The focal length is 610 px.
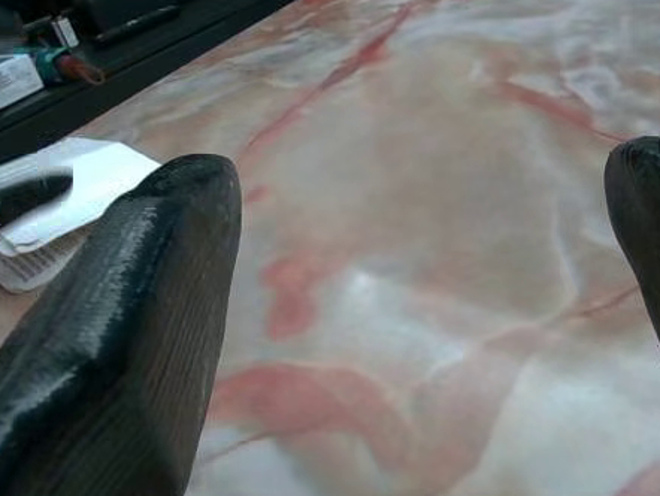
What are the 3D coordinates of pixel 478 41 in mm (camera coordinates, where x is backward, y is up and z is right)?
(-360, 128, 91)

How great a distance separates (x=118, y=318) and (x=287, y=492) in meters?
0.109

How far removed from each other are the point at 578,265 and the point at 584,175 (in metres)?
0.054

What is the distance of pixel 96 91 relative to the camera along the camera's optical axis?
1003 millimetres

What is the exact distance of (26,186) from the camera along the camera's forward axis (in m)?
0.206

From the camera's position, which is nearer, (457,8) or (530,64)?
(530,64)

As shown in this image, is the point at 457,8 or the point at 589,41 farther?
the point at 457,8

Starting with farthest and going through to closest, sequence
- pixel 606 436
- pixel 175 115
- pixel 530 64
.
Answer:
pixel 175 115 → pixel 530 64 → pixel 606 436

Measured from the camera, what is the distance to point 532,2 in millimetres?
394

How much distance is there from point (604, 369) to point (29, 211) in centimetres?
18.8

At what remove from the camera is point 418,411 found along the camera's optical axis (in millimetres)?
165

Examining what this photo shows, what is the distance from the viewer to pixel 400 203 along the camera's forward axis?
24.5 cm

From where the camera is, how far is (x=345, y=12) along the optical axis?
0.477 m

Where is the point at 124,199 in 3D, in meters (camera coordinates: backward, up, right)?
(-0.077, 0.006, -0.026)

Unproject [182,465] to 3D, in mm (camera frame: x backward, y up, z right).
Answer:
(-74, -26, -18)

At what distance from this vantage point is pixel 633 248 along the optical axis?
0.091 m

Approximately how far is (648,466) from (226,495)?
0.341ft

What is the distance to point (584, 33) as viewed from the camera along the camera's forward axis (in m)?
0.332

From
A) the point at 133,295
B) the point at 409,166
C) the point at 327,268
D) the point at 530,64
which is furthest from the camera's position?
the point at 530,64

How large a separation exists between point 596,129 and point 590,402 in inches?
5.65

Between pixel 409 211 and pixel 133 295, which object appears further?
pixel 409 211

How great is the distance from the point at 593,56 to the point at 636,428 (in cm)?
22.9

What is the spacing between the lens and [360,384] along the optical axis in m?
0.177
